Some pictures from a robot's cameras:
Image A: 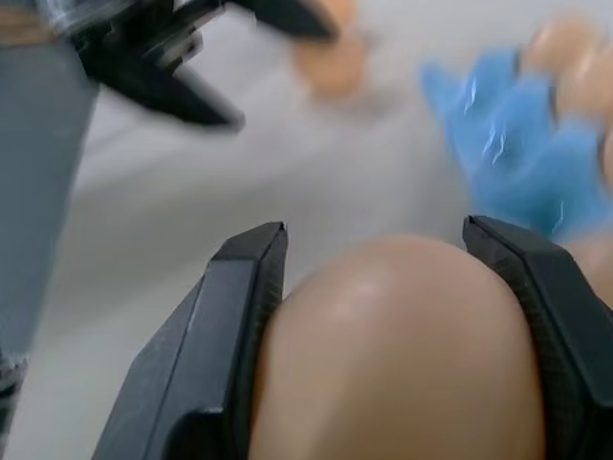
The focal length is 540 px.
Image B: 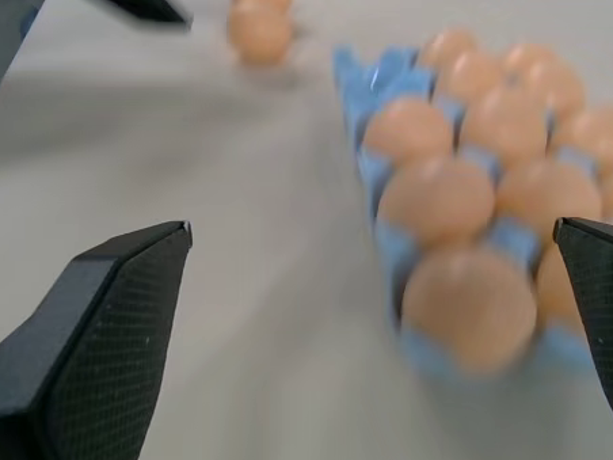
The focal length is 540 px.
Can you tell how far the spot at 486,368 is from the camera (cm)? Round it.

16 cm

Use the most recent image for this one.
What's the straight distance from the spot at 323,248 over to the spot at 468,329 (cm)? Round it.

9 cm

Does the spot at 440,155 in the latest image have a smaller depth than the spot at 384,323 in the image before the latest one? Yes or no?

no

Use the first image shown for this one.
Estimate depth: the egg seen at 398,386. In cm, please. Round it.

6 cm

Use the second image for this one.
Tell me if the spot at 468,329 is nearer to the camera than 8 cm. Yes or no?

no

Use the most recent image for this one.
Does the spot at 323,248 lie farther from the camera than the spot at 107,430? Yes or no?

yes

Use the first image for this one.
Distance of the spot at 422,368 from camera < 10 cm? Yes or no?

yes

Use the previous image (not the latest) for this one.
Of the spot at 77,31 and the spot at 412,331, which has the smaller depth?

the spot at 412,331

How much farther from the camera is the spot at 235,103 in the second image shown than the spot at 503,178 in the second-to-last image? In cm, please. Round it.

11 cm

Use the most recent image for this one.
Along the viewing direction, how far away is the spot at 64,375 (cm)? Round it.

6 cm

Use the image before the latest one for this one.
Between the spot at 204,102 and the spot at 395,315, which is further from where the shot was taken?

the spot at 204,102

